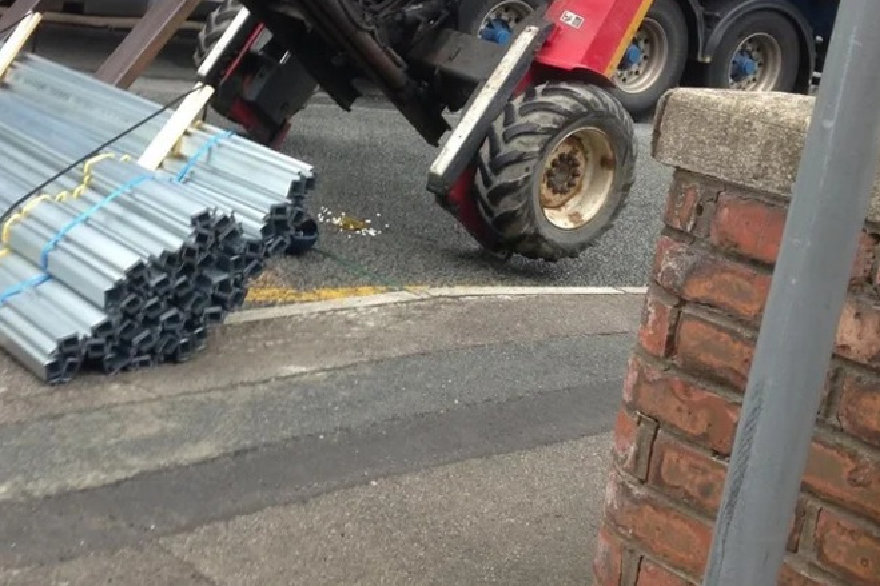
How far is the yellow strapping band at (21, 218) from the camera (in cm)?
515.2
